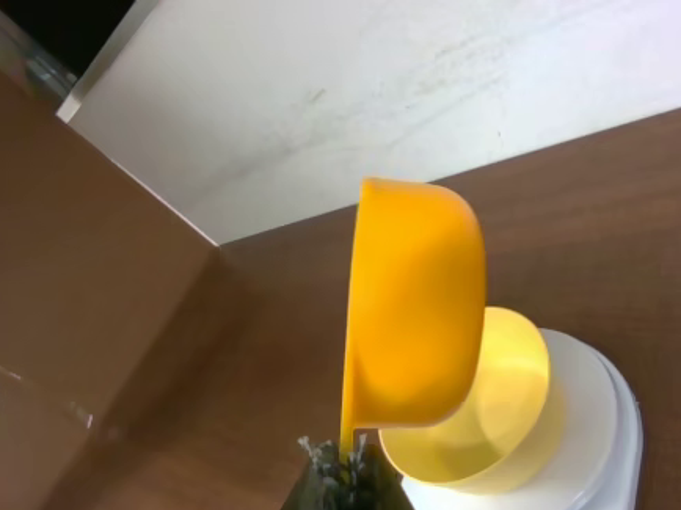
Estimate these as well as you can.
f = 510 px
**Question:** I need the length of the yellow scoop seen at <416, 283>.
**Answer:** Judging from the image, the yellow scoop seen at <416, 283> is about 51 millimetres long.

